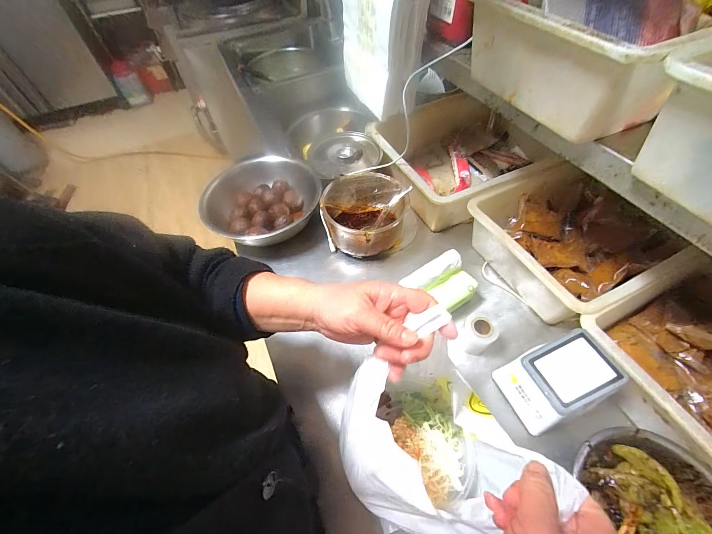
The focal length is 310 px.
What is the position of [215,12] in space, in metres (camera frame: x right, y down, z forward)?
(-0.755, -1.359, 1.649)

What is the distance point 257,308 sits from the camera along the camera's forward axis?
320mm

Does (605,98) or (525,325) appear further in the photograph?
(525,325)

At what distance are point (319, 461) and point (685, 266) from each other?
65.6cm

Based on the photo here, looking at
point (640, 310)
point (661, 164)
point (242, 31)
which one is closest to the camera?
point (661, 164)

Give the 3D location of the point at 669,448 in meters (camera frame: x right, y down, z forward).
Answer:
(0.402, 0.233, 0.396)

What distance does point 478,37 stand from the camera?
449 mm

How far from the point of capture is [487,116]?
0.812 m

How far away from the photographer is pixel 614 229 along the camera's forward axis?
591mm

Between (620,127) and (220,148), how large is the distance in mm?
2489

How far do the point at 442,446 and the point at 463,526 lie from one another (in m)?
0.143

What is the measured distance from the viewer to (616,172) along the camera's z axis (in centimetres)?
38.0

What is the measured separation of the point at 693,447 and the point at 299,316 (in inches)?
20.47

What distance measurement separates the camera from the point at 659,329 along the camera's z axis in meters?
0.508

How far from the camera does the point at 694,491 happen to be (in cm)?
38.7

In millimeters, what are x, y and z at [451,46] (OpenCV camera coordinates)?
(175, -403, 564)

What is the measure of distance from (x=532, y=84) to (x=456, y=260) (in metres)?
0.273

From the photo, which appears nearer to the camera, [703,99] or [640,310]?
[703,99]

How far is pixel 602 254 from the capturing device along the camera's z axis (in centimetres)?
58.2

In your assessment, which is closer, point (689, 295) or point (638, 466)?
point (638, 466)

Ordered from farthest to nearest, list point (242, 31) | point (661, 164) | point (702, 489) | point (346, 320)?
point (242, 31) → point (702, 489) → point (661, 164) → point (346, 320)

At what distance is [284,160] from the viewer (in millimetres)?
749

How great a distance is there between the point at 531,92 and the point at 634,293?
335 millimetres
